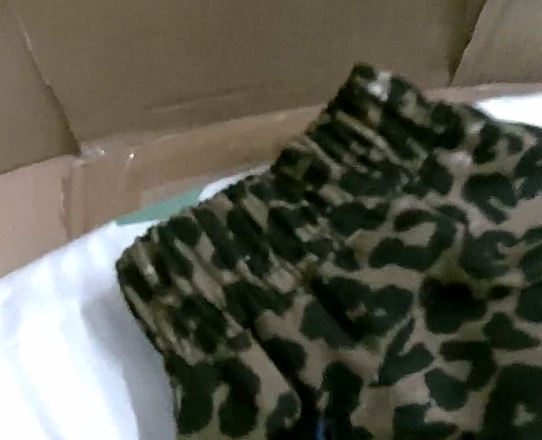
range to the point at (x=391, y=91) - 17.4 cm
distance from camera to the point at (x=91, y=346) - 17.2 cm
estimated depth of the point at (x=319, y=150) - 17.2 cm
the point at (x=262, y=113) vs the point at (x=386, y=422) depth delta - 11.7 cm
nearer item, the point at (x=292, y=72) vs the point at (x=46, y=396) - The point at (x=46, y=396)
